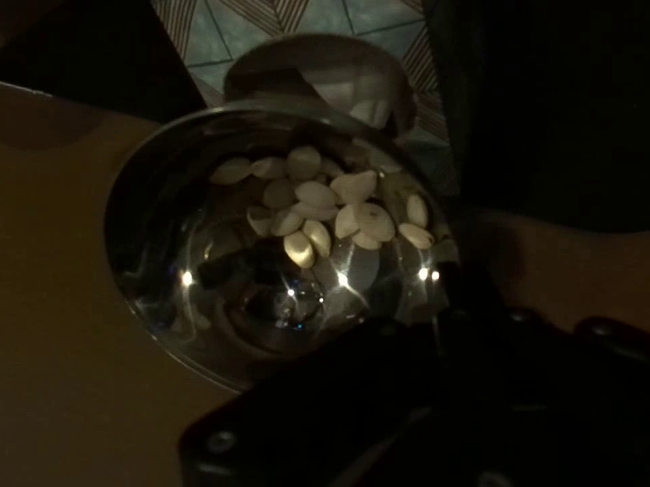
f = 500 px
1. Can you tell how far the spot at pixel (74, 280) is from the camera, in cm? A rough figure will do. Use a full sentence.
The distance from the camera to the spot at pixel (74, 280) is 34cm.
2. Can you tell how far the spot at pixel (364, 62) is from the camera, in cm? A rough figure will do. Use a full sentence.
The distance from the camera to the spot at pixel (364, 62) is 20cm.
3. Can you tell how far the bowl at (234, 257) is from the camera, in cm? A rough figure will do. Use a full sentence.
The distance from the camera to the bowl at (234, 257) is 21cm.
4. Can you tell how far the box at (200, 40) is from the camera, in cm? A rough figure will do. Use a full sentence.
The distance from the camera to the box at (200, 40) is 21cm.
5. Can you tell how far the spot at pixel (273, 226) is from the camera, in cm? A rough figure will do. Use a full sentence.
The distance from the camera to the spot at pixel (273, 226) is 20cm.
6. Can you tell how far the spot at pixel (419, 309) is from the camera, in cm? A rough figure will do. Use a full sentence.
The distance from the camera to the spot at pixel (419, 309) is 18cm.
